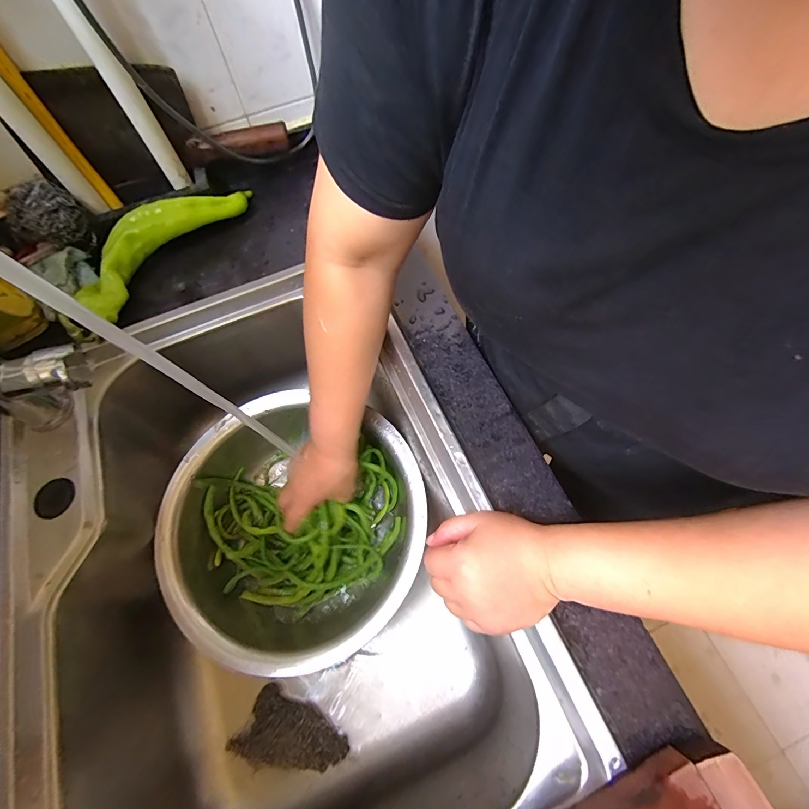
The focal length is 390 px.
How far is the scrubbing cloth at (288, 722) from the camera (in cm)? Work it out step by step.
Endpoints: (256, 699), (346, 757)
Physical size ≈ 11.8 cm
Size in the image = √((346 − 256)² + (757 − 699)²) = 107 px
Distance from the camera = focal length × physical size / size in the image = 390 × 11.8 / 107 = 43.0 cm
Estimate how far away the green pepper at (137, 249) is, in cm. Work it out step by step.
Endpoints: (76, 339), (247, 190)
Physical size ≈ 27.8 cm
Size in the image = √((247 − 76)² + (339 − 190)²) = 227 px
Distance from the camera = focal length × physical size / size in the image = 390 × 27.8 / 227 = 47.8 cm
